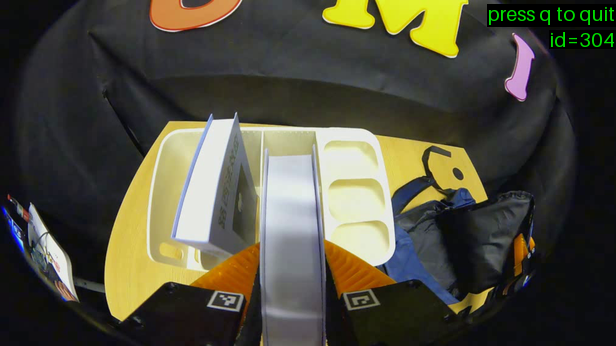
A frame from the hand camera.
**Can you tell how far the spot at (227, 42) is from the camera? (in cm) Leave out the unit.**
30.9

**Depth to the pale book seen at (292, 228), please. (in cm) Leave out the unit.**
12.5

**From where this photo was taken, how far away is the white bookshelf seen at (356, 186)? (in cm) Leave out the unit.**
28.2

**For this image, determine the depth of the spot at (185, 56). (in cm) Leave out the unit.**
32.0

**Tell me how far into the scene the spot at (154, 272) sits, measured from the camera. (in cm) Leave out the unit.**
25.9

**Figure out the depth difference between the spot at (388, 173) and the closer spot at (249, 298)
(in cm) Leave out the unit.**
41.7

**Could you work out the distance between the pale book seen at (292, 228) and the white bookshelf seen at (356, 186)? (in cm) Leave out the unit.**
17.8

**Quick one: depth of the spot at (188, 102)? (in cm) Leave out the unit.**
45.2

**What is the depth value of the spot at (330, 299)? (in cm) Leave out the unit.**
7.5

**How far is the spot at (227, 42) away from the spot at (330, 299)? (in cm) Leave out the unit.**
50.3

